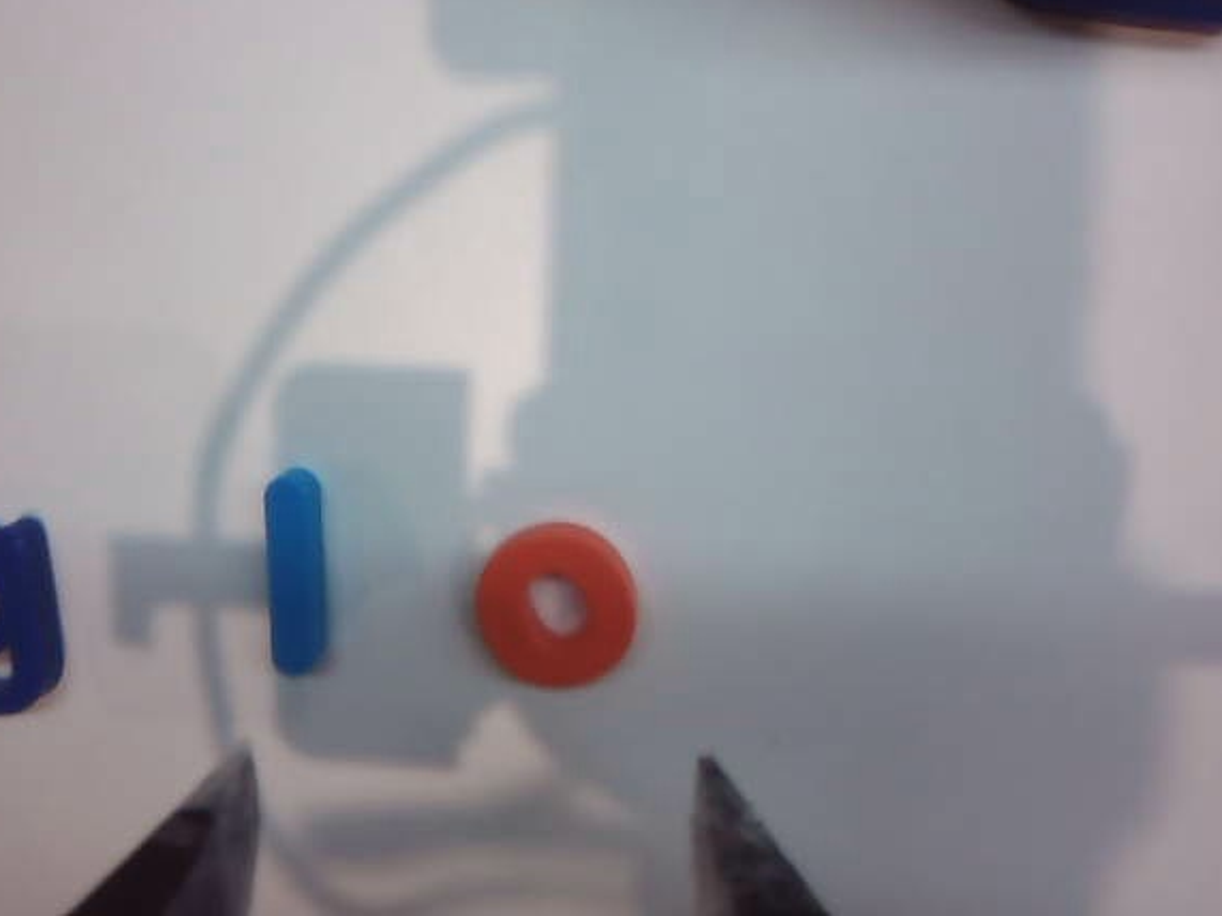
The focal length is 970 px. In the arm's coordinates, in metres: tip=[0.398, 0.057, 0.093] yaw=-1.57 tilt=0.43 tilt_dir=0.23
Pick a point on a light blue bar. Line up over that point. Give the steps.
Light blue bar: at (296, 570)
Where the gripper would land: (548, 592)
Offset right in the picture ≈ -0.039 m
Offset up in the picture ≈ 0.003 m
Picture right, in the arm's axes = (cos(yaw), sin(yaw)) = (cos(-1.57), sin(-1.57)) = (0.001, -1.000)
Picture up, in the arm's axes = (-sin(yaw), cos(yaw)) = (1.000, 0.001)
Move = offset right × picture right + offset up × picture up = -0.039 × (0.001, -1.000) + 0.003 × (1.000, 0.001) = (0.003, 0.039) m
Target = tip + move = (0.398, 0.057) + (0.003, 0.039) = (0.401, 0.096) m
Distance to move = √(0.003² + 0.039²) = 0.039 m
Lined up to begin with (within 0.02 m)? 0.039 ≥ 0.02, so no
